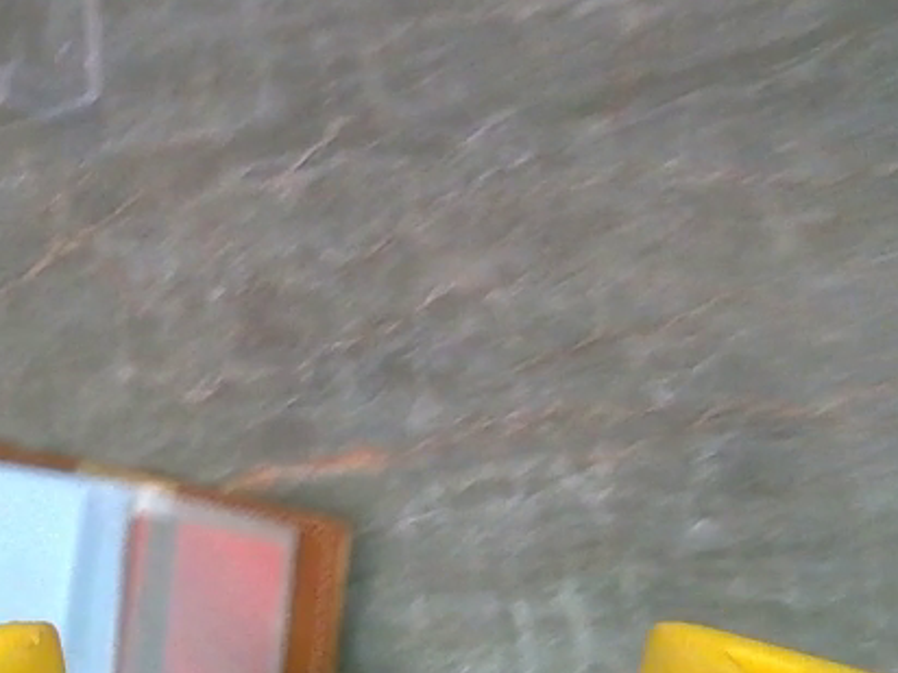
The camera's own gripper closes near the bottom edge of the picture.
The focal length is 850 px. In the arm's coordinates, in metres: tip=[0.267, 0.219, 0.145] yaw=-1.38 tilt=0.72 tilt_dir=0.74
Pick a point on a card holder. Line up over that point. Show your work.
Card holder: at (192, 600)
Going straight down, the gripper lands at: (572, 553)
Error right in the picture ≈ -0.104 m
Error up in the picture ≈ -0.016 m
Picture right, in the arm's axes = (cos(yaw), sin(yaw)) = (cos(-1.38), sin(-1.38)) = (0.190, -0.982)
Picture up, in the arm's axes = (-sin(yaw), cos(yaw)) = (0.982, 0.190)
Move = error right × picture right + error up × picture up = -0.104 × (0.190, -0.982) + (-0.016) × (0.982, 0.190) = (-0.035, 0.099) m
New position = tip + move = (0.267, 0.219) + (-0.035, 0.099) = (0.232, 0.318) m
Length of the move = √((-0.035)² + 0.099²) = 0.105 m
Lined up before moving (within 0.02 m)? 0.105 ≥ 0.02, so no
